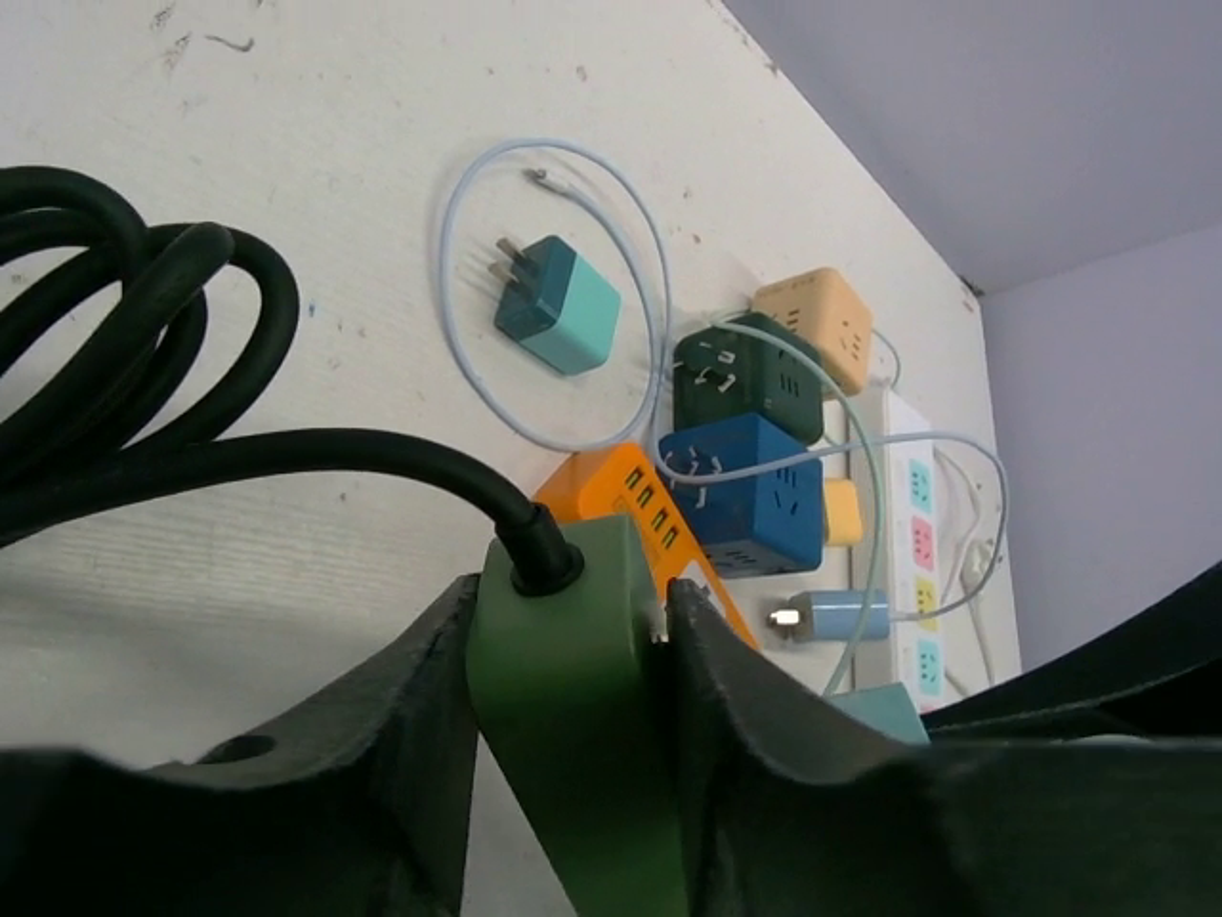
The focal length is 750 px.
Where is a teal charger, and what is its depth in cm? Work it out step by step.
Position in the image: (558, 310)
Edge pixels: (498, 261), (611, 342)
Span in the image = √((611 − 498)² + (342 − 261)²) = 139 px
Actual span ≈ 5.9 cm
Depth = focal length × actual span ÷ span in the image = 750 × 5.9 ÷ 139 = 31.8 cm
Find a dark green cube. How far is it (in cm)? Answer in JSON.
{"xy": [732, 373], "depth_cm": 35.9}
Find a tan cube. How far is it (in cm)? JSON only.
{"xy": [816, 304], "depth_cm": 41.3}
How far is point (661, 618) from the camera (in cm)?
15.0
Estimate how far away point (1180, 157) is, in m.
0.667
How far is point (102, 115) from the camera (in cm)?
20.9
